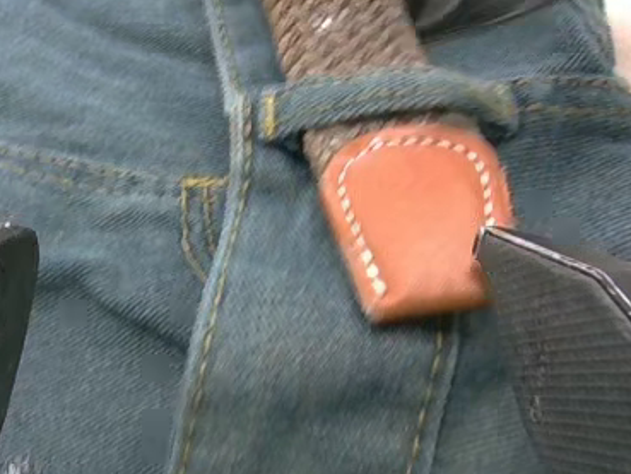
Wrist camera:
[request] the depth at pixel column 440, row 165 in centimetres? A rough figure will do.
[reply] Approx. 12 cm
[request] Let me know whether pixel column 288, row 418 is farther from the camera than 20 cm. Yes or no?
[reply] No
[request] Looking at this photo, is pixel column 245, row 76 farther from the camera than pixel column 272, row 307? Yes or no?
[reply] Yes
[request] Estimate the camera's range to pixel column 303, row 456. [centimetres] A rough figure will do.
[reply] Approx. 11 cm
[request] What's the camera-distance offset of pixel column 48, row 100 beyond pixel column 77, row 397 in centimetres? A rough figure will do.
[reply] Approx. 3 cm
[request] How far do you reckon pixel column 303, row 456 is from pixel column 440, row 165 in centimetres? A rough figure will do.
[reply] Approx. 5 cm
